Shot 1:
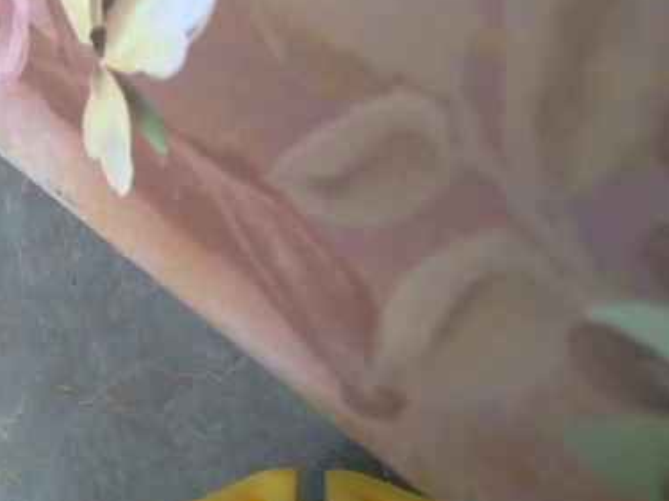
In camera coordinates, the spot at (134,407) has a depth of 26 cm.
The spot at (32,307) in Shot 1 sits 32 cm from the camera.
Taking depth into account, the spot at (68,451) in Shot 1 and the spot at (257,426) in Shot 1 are 16 cm apart.
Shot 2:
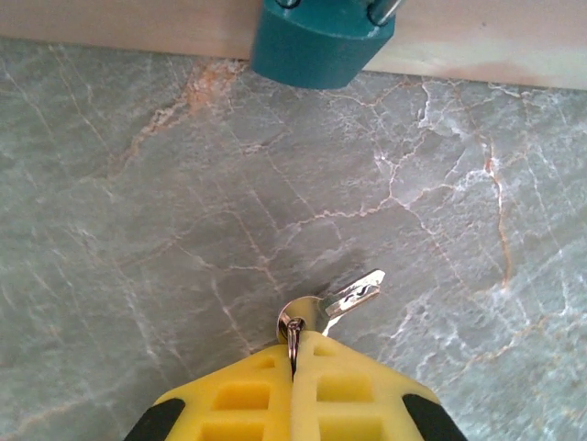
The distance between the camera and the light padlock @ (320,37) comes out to 6 cm.
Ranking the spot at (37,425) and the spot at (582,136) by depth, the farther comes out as the spot at (582,136).
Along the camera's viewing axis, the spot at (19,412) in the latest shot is 9 cm out.
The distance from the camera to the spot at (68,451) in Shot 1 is 31 cm.
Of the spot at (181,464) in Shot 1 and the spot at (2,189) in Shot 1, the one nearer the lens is the spot at (181,464) in Shot 1.
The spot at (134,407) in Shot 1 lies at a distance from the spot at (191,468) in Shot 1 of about 4 cm.
